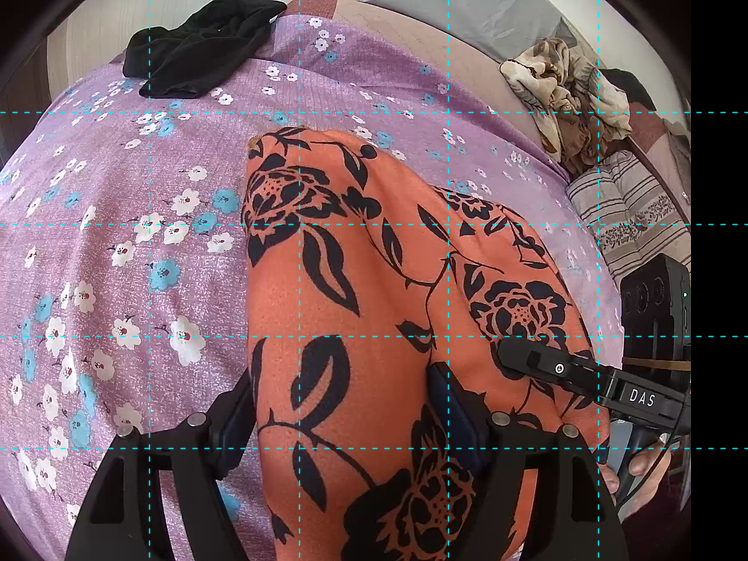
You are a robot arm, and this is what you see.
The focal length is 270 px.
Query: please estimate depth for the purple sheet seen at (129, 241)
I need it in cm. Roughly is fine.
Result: approximately 13 centimeters
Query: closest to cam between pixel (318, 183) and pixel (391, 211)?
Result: pixel (318, 183)
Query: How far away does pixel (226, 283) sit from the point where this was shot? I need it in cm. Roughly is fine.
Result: approximately 14 centimeters
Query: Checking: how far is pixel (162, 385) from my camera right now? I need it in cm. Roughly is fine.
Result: approximately 10 centimeters
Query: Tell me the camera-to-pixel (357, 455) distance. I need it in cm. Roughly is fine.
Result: approximately 6 centimeters
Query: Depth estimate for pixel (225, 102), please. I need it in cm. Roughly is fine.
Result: approximately 24 centimeters
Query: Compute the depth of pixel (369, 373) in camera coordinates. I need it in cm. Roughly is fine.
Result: approximately 7 centimeters
